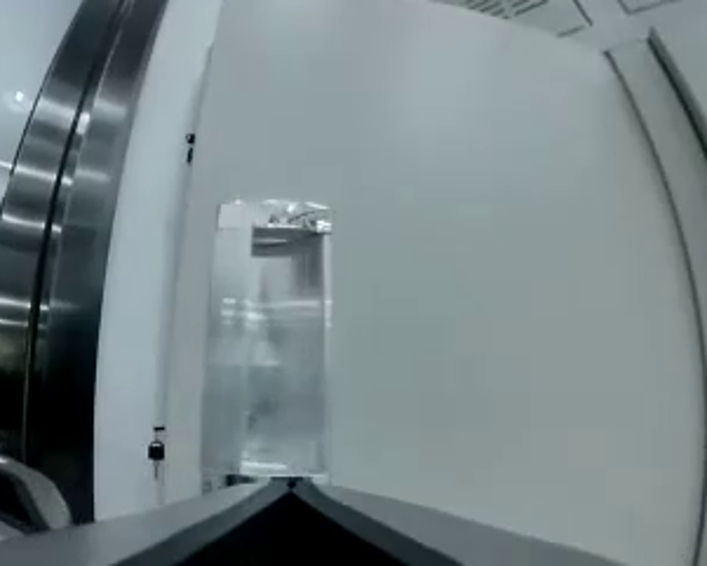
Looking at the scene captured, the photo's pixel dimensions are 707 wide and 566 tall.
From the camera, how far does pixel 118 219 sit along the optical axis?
0.498 meters

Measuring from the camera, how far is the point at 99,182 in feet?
1.519

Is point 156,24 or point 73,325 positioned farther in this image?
point 156,24

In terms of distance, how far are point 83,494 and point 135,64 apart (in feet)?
2.411

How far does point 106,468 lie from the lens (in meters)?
0.399

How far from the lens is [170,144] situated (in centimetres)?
59.9

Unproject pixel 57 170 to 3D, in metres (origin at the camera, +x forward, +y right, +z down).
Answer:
(0.562, -0.588, -0.244)

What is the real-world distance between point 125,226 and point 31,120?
0.382m

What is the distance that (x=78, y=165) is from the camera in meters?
0.439

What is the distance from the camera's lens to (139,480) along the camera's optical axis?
432mm

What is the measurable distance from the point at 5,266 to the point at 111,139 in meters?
0.305

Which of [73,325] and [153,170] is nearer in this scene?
[73,325]

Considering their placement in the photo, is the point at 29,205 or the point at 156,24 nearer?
the point at 29,205

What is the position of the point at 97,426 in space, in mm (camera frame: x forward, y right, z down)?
(407, -366, 205)

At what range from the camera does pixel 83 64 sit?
0.631m

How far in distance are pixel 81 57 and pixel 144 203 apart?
504 mm

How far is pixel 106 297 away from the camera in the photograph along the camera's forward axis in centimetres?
46.2

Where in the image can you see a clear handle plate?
[261, 346]
